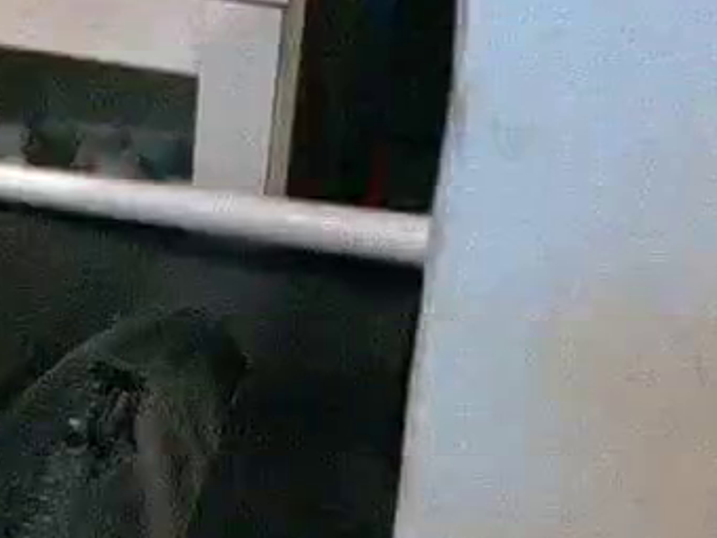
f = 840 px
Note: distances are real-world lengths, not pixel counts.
> From the spot at pixel (x=104, y=271), how far is the spot at pixel (x=313, y=264)?
133 mm
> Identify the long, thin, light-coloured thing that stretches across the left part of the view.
It looks like a pale bar or rail, though the blur makes its exact purpose unclear.
> Between the spot at pixel (x=239, y=285) and the point @ (x=26, y=45), how far is it?
240 mm
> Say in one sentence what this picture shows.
It shows a blurry close-up of a pale upright surface and a light horizontal bar in front of dark areas, with a dark rounded shape at the lower left.
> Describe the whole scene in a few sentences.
A blurry close view shows a large pale, bluish-white surface filling the right side, with a light-coloured bar running across to it from the left. Below the bar is a dark area with a dark, rounded, slightly shiny shape at the lower left. Above the bar are a pale frame-like surface around a dark panel and a dark gap with a hint of red.
> Estimate depth: the spot at pixel (x=258, y=285).
532 mm
